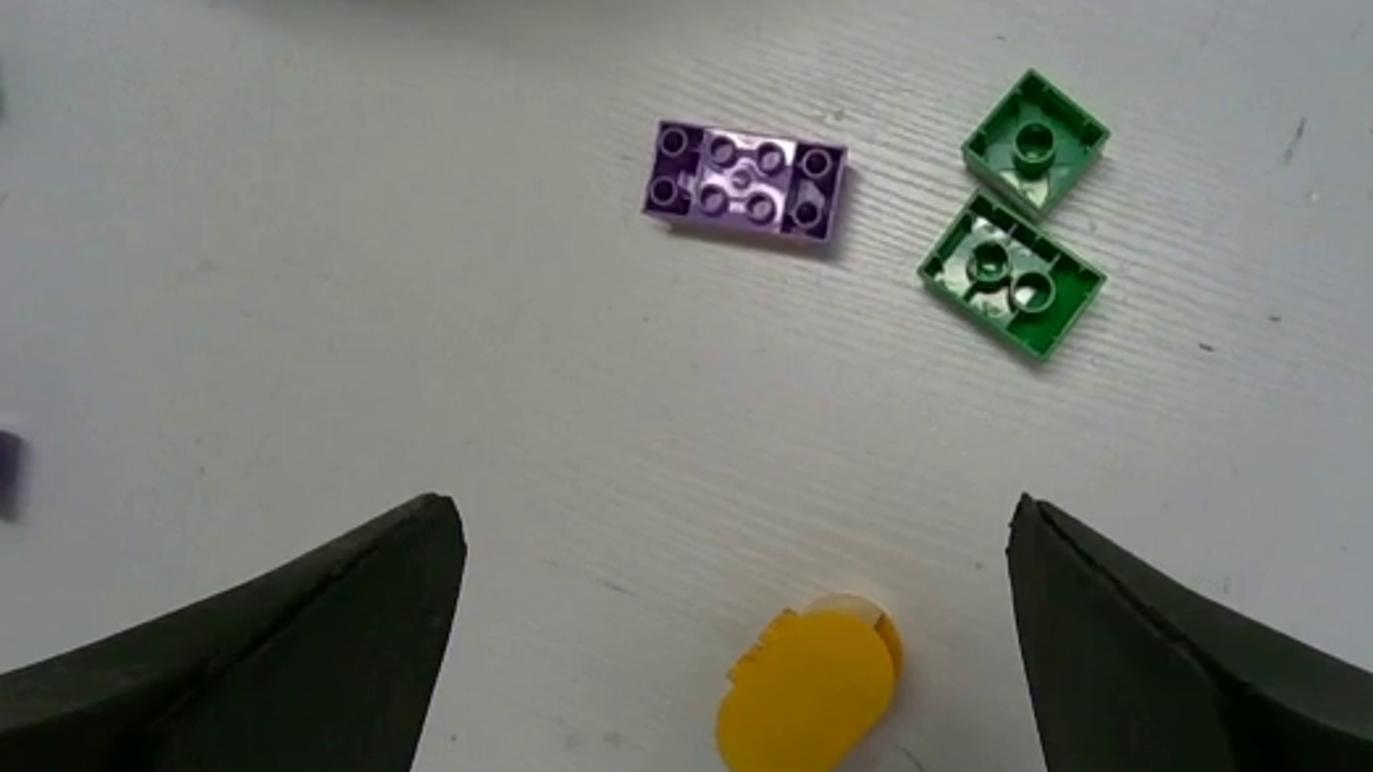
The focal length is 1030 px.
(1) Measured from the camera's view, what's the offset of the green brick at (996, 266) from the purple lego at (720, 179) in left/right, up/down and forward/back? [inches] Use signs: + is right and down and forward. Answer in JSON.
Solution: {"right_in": 3.4, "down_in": 1.2, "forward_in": -0.5}
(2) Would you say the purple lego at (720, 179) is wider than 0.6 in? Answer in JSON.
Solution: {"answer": true}
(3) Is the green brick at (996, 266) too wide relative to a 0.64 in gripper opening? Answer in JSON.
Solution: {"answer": true}
